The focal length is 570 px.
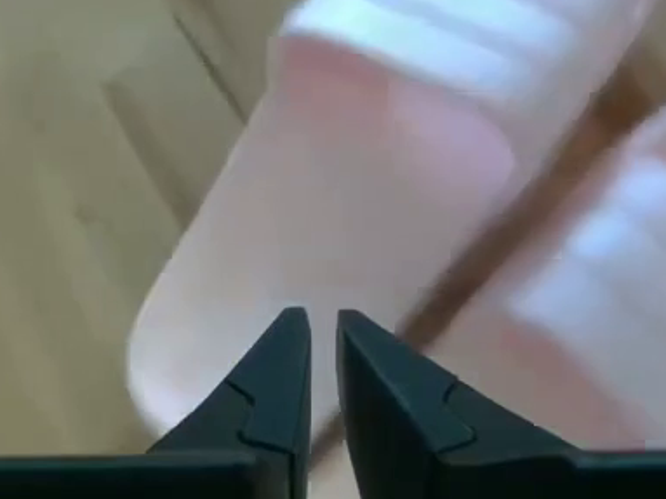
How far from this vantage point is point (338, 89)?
0.189m

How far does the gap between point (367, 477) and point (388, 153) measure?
123 millimetres

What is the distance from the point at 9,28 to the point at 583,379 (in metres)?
0.269

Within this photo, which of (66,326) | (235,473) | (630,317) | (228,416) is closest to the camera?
(235,473)

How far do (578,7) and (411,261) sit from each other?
8.6cm

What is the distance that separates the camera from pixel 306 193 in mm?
190

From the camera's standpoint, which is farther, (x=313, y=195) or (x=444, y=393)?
(x=313, y=195)

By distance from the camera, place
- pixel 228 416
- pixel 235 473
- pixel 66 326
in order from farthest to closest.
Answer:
pixel 66 326 → pixel 228 416 → pixel 235 473

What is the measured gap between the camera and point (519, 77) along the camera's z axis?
0.166 m

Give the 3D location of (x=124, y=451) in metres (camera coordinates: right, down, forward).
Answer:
(-0.081, 0.078, 0.214)

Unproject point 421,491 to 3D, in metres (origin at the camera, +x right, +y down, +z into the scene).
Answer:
(0.009, 0.026, 0.063)

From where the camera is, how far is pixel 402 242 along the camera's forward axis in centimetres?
18.5

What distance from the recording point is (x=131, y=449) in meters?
0.214

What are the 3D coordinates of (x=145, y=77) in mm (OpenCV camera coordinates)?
(-81, -74, 235)

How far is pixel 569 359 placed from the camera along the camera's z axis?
161 millimetres

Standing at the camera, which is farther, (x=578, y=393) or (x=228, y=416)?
(x=578, y=393)

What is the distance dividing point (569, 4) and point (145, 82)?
163mm

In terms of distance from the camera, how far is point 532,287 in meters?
0.166

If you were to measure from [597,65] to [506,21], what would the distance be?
0.093 feet

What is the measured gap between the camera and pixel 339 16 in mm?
177

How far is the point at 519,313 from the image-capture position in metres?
0.165

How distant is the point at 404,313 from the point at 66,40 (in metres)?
0.190

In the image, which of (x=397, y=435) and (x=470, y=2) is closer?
(x=397, y=435)
